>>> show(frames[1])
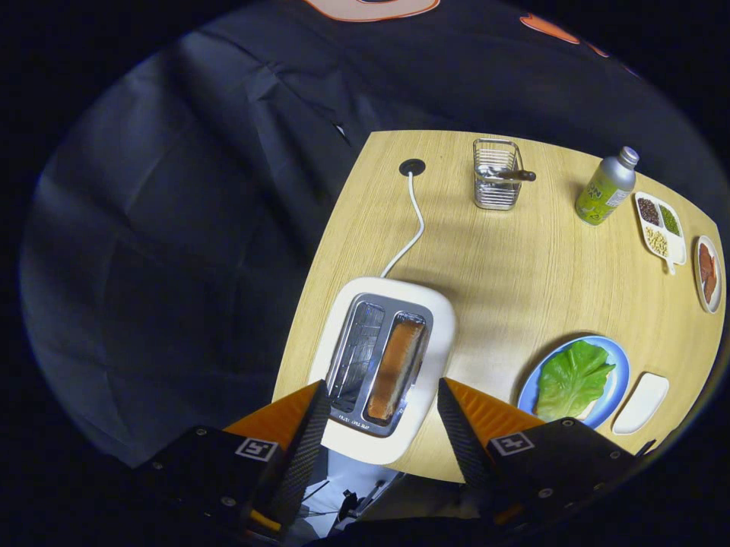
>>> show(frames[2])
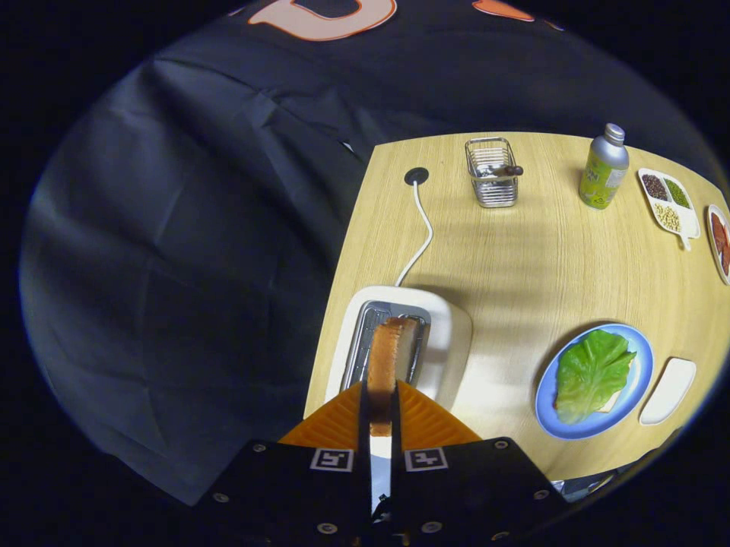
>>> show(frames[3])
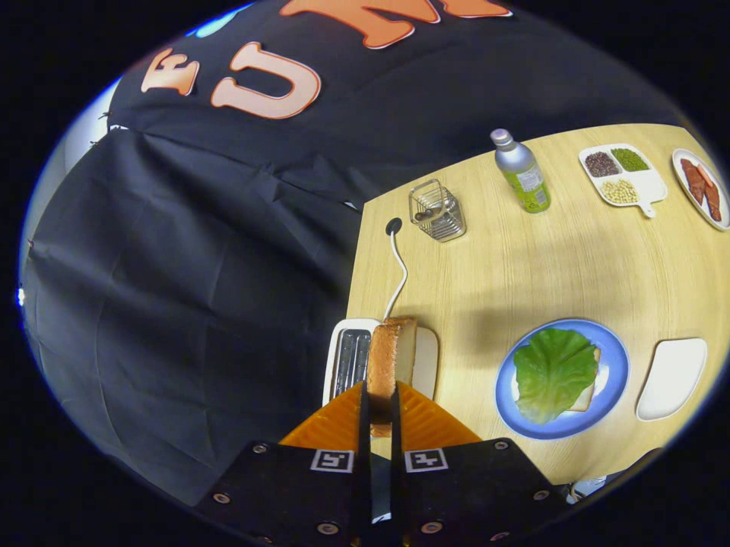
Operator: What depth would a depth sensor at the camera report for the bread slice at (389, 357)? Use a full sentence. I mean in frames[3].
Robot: The camera is separated from the bread slice at (389, 357) by 0.132 metres.
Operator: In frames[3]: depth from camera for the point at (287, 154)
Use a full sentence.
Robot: From the look of it, the point at (287, 154) is 0.780 metres from the camera.
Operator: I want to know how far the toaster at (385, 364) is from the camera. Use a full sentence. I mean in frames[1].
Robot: The toaster at (385, 364) is at a depth of 0.211 metres.
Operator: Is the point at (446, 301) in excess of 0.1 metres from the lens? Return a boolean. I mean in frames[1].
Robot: true
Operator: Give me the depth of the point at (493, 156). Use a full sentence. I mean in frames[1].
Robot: The z-distance from the camera to the point at (493, 156) is 0.348 metres.
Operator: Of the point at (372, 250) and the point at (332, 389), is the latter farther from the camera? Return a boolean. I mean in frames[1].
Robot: false
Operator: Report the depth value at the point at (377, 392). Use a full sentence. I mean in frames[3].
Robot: In camera coordinates, the point at (377, 392) has a depth of 0.120 metres.
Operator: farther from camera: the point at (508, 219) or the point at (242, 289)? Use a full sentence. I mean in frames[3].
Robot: When the point at (508, 219) and the point at (242, 289) are compared by camera distance, the farther is the point at (242, 289).
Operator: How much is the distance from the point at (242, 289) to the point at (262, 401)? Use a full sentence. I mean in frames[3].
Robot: The actual distance between the point at (242, 289) and the point at (262, 401) is close to 0.437 metres.
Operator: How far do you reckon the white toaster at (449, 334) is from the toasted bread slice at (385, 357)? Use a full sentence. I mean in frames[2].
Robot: Measured in 3D, the distance from the white toaster at (449, 334) to the toasted bread slice at (385, 357) is 0.102 metres.
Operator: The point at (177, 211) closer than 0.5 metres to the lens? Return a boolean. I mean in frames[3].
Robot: false
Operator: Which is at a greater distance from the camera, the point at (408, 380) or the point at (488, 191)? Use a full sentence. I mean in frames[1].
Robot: Ranking the point at (408, 380) and the point at (488, 191) by depth, the farther comes out as the point at (488, 191).
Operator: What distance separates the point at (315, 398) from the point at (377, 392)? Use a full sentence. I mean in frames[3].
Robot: The point at (315, 398) and the point at (377, 392) sit about 0.811 metres from each other.
